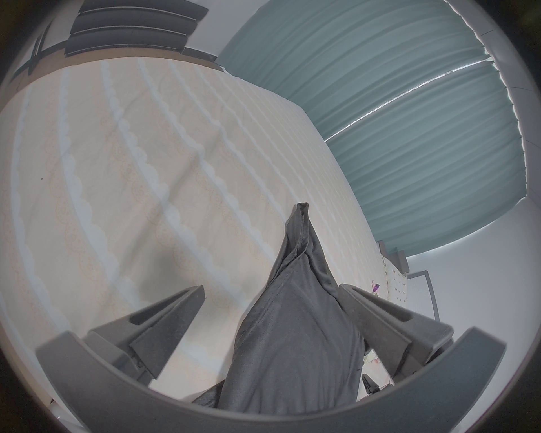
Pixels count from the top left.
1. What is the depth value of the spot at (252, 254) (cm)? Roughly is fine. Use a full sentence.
The spot at (252, 254) lies at roughly 19 centimetres from the camera.
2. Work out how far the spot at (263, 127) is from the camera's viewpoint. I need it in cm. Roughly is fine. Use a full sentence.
In camera coordinates, the spot at (263, 127) has a depth of 35 centimetres.
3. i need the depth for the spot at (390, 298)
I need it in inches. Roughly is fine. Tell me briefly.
The spot at (390, 298) is at a depth of 33 inches.
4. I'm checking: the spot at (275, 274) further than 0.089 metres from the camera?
yes
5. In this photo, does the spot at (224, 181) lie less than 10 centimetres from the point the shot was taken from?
no
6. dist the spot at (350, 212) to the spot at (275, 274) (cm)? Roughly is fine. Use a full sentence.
The segment joining the spot at (350, 212) and the spot at (275, 274) has a length of 67 centimetres.
